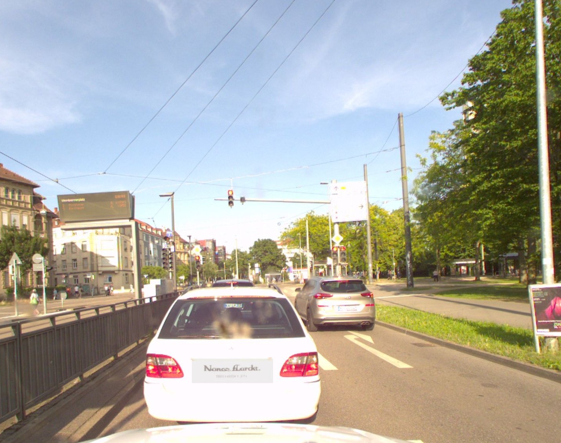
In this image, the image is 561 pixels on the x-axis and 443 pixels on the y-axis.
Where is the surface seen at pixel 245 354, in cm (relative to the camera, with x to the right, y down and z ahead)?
(-33, 118, 324)

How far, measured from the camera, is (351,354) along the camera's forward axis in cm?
760

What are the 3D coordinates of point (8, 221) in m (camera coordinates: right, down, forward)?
(-35.26, -0.14, 45.20)

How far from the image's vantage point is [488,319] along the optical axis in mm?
10891

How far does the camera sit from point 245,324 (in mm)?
3391

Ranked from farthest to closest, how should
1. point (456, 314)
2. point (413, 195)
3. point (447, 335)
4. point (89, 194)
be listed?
point (413, 195), point (456, 314), point (447, 335), point (89, 194)

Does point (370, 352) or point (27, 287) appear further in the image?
point (27, 287)

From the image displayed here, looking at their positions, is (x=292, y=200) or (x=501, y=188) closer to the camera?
(x=501, y=188)

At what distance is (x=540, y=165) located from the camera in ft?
24.5

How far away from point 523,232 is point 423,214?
814cm

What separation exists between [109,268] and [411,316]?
69520 mm

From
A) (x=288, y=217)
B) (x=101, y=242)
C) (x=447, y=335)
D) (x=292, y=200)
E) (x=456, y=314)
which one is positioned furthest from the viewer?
(x=101, y=242)

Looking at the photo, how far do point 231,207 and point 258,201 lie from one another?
141 cm

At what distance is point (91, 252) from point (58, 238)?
32.7ft

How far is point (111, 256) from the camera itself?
7123 centimetres

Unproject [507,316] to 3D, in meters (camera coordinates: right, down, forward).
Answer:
(6.41, 2.76, 11.50)

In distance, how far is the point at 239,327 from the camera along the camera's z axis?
350 centimetres

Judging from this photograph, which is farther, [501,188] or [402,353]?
[501,188]

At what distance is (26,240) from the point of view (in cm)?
3916

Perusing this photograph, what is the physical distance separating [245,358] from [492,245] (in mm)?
18355

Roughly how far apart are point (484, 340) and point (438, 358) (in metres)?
1.58

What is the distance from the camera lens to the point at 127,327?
674cm

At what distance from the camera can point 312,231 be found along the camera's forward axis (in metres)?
69.5
